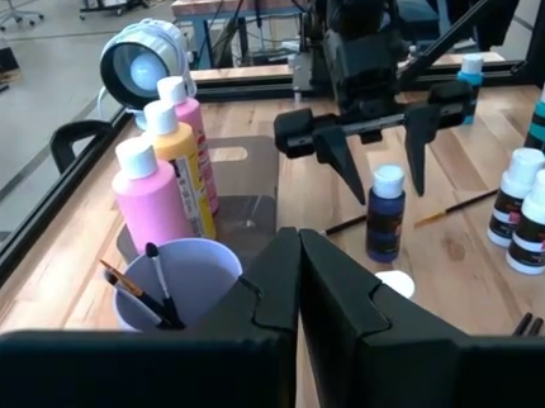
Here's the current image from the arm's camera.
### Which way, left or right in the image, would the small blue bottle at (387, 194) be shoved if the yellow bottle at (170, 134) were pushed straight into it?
Right

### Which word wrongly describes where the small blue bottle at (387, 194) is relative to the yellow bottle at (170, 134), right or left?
Left

